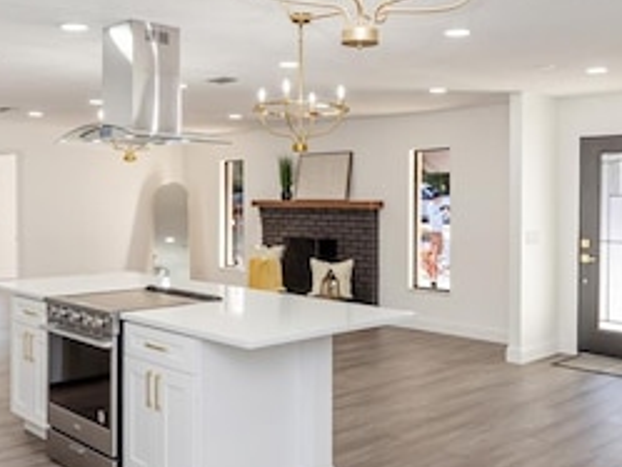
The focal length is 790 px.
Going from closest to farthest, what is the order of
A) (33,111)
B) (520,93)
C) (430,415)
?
(430,415) → (520,93) → (33,111)

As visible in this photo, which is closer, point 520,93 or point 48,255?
point 520,93

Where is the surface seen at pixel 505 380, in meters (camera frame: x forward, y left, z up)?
(6.32, -1.58, -1.19)

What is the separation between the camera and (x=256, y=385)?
3721mm

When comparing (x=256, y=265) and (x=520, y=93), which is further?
(x=256, y=265)

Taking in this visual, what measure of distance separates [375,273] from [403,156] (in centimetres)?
139

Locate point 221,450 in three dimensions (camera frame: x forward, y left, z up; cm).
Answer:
(356, 40, -98)

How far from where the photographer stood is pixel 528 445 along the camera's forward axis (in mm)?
4647

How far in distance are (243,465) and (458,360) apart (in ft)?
12.5

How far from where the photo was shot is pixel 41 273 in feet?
35.0

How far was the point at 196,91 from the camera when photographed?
7053mm

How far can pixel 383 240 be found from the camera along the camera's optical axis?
908 cm

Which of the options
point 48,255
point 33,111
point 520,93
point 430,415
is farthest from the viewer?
point 48,255

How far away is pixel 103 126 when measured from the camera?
4.35m

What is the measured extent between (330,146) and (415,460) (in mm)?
5711

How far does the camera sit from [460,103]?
7917 millimetres

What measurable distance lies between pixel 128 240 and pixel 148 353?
26.5 ft

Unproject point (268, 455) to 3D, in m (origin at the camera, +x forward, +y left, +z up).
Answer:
(3.79, 0.20, -1.07)

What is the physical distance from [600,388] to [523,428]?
1.36 metres

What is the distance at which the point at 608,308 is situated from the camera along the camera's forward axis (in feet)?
23.3

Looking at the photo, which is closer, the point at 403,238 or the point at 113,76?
the point at 113,76

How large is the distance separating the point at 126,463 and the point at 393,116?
5822 millimetres

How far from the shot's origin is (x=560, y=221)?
7.41 m
